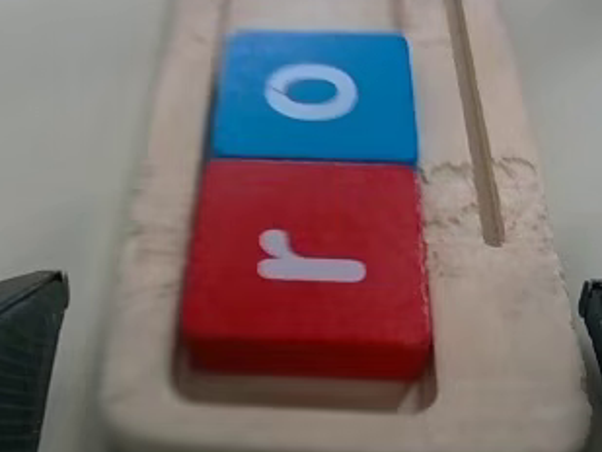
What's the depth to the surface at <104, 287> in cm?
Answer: Estimated at 11.4 centimetres.
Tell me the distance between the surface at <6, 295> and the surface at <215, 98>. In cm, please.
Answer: About 5.6 centimetres.
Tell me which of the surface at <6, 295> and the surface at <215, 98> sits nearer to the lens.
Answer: The surface at <6, 295>, it seems.
